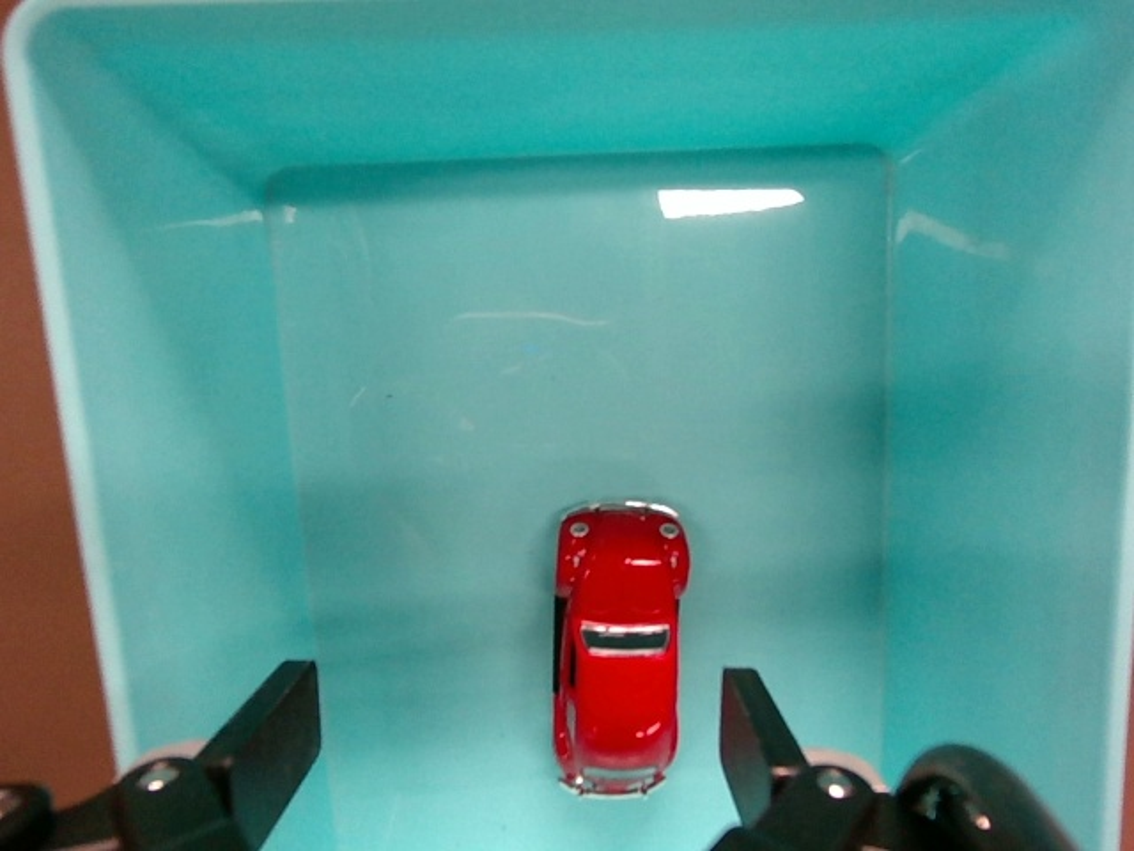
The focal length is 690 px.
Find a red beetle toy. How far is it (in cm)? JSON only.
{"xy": [619, 665], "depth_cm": 22.4}
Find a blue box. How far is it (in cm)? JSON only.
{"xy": [179, 445], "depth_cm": 18.0}
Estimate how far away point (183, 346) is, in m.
0.184
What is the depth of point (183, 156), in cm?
18.6
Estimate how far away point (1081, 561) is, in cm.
17.7
